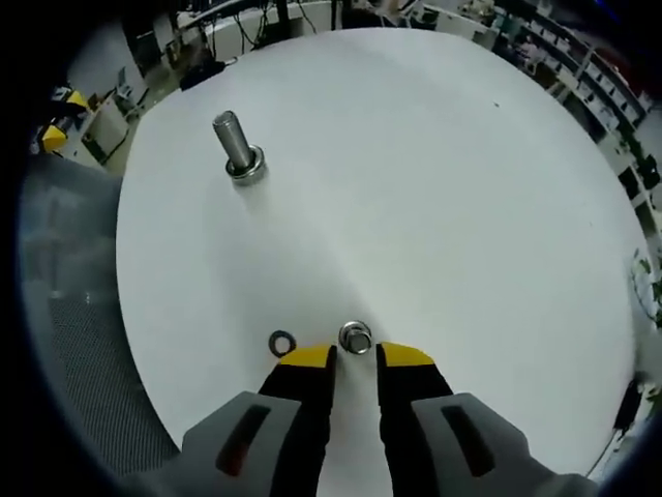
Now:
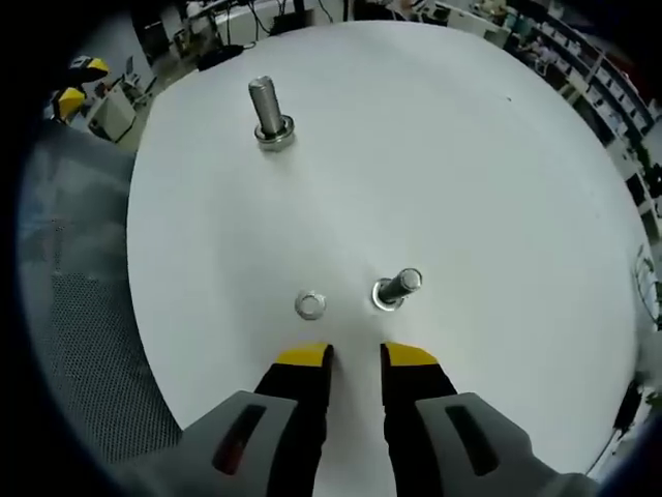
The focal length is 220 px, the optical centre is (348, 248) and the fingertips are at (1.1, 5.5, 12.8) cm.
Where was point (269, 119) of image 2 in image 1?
[237, 153]
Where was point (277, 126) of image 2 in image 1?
[247, 159]
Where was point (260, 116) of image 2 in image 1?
[227, 152]
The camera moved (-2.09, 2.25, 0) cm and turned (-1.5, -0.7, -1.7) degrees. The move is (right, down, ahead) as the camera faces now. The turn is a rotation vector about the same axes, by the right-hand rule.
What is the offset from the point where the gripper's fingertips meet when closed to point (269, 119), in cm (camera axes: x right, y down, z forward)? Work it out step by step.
Match in image 1: (237, 153)
Lens distortion: too large to triangulate
Depth by eye ≈ 14.9 cm
Right of the camera ≈ -6.5 cm
Down from the camera ≈ -10.5 cm
From the fingertips = (right, down, depth) - fingertips = (-6.5, -10.5, 14.9) - (1.1, 5.5, 12.8) = (-7.6, -16.0, 2.1) cm
Between the fingers? no
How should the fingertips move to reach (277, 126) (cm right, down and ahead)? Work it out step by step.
Match in image 1: (247, 159)
Lens distortion: too large to triangulate
Depth by eye ≈ 15.9 cm
Right of the camera ≈ -6.0 cm
Down from the camera ≈ -10.3 cm
From the fingertips = (right, down, depth) - fingertips = (-6.0, -10.3, 15.9) - (1.1, 5.5, 12.8) = (-7.1, -15.8, 3.1) cm
Between the fingers? no
